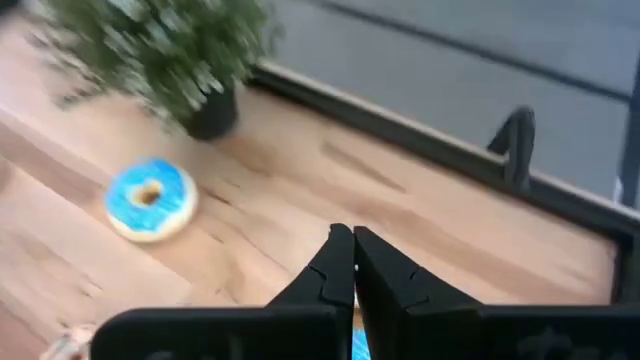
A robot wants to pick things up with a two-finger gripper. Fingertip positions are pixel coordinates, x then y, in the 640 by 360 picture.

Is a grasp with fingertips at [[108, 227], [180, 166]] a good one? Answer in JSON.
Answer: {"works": true}

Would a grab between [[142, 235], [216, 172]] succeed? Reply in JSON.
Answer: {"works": false, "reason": "finger_hits_object"}

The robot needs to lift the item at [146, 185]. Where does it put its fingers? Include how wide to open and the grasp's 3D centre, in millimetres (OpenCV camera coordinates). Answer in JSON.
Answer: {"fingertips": [[119, 239], [193, 174]], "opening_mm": 90, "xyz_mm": [-160, 23, 319]}

